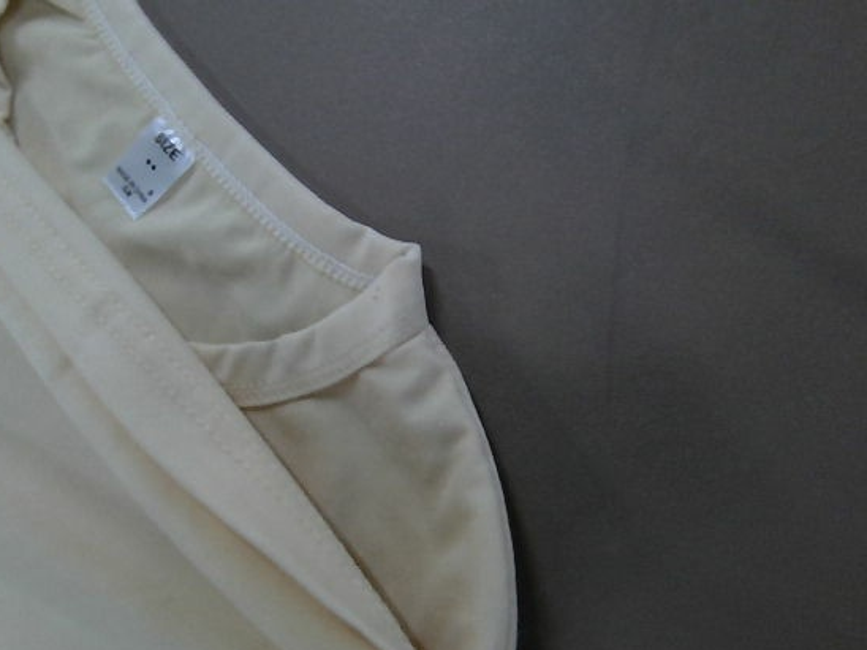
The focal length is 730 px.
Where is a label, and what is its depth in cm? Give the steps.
Location: (159, 157)
Edges: (119, 198), (177, 136)
Size in pixels = √((177 - 119)² + (198 - 136)²) = 85 px
Real size ≈ 2.6 cm
Distance from the camera = focal length × real size / size in pixels = 730 × 2.6 / 85 = 22.3 cm
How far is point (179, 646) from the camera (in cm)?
20.1
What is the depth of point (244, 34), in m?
0.211
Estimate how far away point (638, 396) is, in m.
0.173
